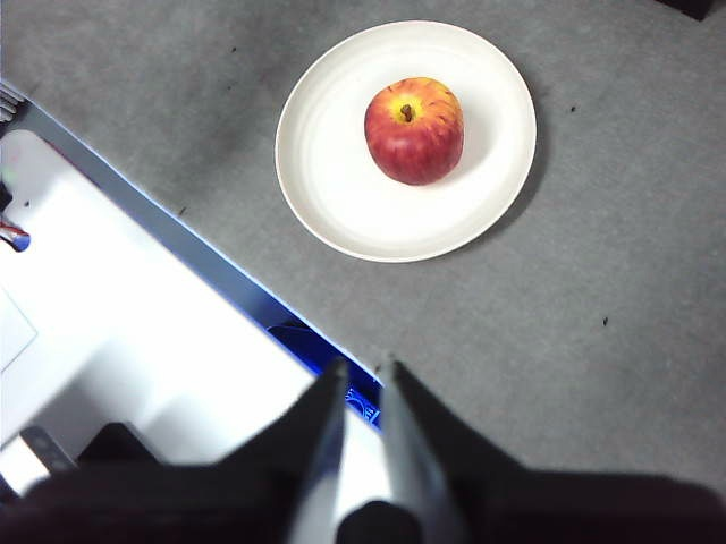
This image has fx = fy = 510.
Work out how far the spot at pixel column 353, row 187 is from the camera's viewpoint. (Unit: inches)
16.1
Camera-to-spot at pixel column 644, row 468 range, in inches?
13.0
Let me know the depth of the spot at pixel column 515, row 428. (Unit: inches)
13.9
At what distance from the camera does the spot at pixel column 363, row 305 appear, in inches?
15.5
